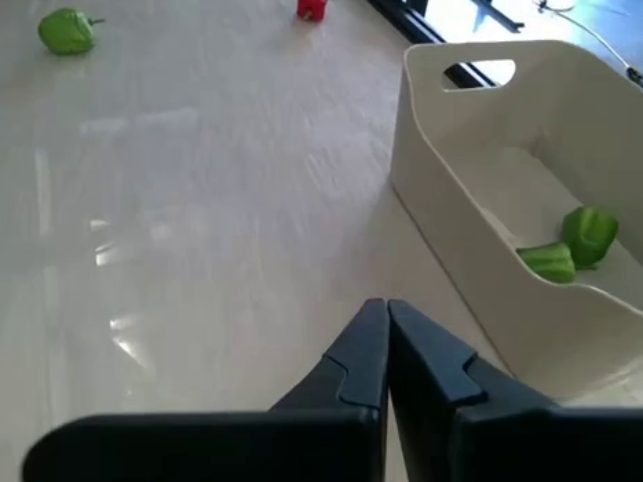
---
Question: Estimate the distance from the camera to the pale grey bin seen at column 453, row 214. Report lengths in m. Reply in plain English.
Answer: About 0.219 m.

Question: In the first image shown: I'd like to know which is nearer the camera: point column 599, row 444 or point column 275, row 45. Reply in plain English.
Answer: Point column 599, row 444 is closer to the camera.

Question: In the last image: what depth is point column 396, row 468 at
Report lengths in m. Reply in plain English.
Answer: The camera is 0.178 m from point column 396, row 468.

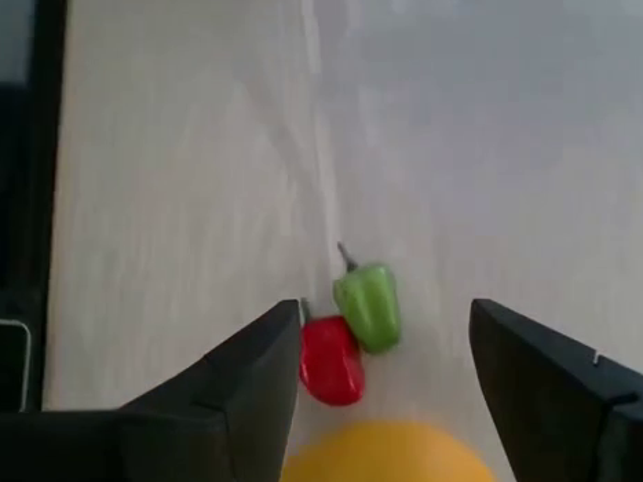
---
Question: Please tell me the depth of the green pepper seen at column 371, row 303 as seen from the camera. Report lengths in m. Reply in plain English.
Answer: Around 0.174 m.

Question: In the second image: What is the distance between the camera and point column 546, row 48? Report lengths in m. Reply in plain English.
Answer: 0.208 m or so.

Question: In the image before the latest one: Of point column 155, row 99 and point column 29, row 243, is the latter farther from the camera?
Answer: No

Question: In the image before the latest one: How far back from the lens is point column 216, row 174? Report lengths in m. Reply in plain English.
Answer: Depth: 0.283 m.

